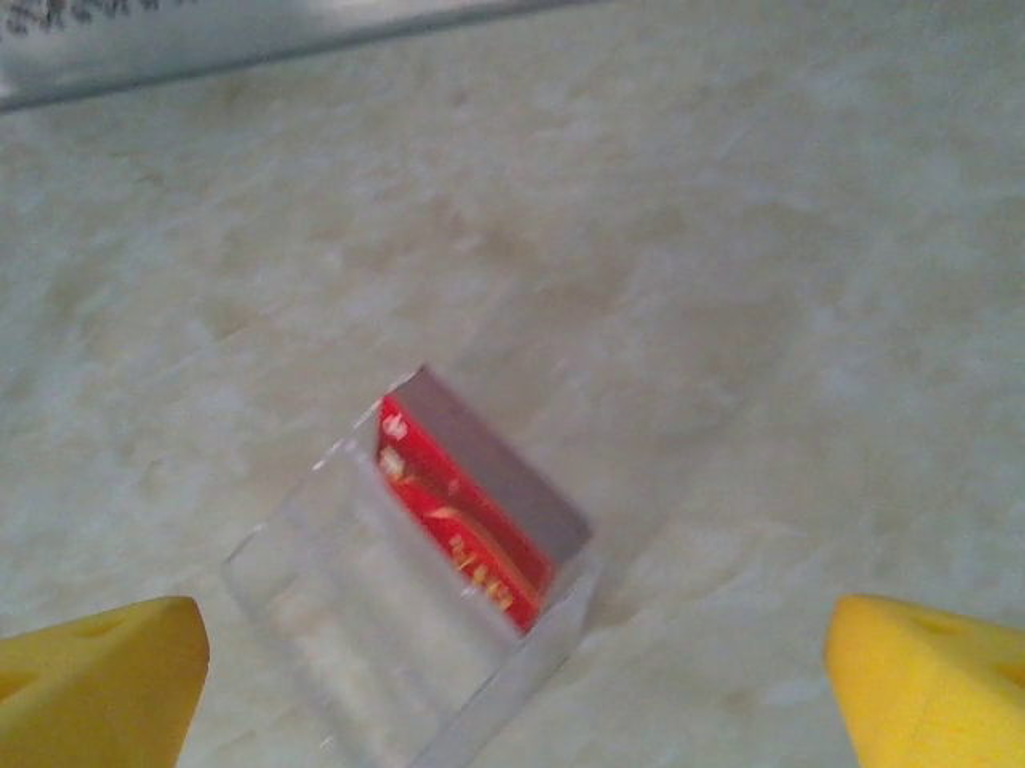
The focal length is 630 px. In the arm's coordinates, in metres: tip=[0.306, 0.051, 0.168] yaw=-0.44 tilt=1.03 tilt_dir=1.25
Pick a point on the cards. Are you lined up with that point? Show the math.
Cards: pixel (465, 522)
Going straight down, the gripper lands at: (600, 722)
Error right in the image ~ -0.034 m
Error up in the image ~ 0.054 m
Image right, in the arm's axes = (cos(yaw), sin(yaw)) = (cos(-0.44), sin(-0.44)) = (0.905, -0.426)
Image up, in the arm's axes = (-sin(yaw), cos(yaw)) = (0.426, 0.905)
Move = error right * image right + error up * image up = -0.034 * (0.905, -0.426) + 0.054 * (0.426, 0.905) = (-0.008, 0.063) m
New position = tip + move = (0.306, 0.051) + (-0.008, 0.063) = (0.298, 0.114) m
Length of the move = sqrt((-0.008)**2 + 0.063**2) = 0.064 m
Lined up (within 0.02 m)? 0.064 >= 0.02, so no
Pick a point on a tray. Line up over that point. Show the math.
Tray: pixel (369, 623)
Going straight down, the gripper lands at: (600, 722)
Error right in the image ~ -0.092 m
Error up in the image ~ 0.038 m
Image right, in the arm's axes = (cos(yaw), sin(yaw)) = (cos(-0.44), sin(-0.44)) = (0.905, -0.426)
Image up, in the arm's axes = (-sin(yaw), cos(yaw)) = (0.426, 0.905)
Move = error right * image right + error up * image up = -0.092 * (0.905, -0.426) + 0.038 * (0.426, 0.905) = (-0.067, 0.074) m
New position = tip + move = (0.306, 0.051) + (-0.067, 0.074) = (0.239, 0.125) m
Length of the move = sqrt((-0.067)**2 + 0.074**2) = 0.100 m
Already lined up (within 0.02 m)? 0.100 >= 0.02, so no
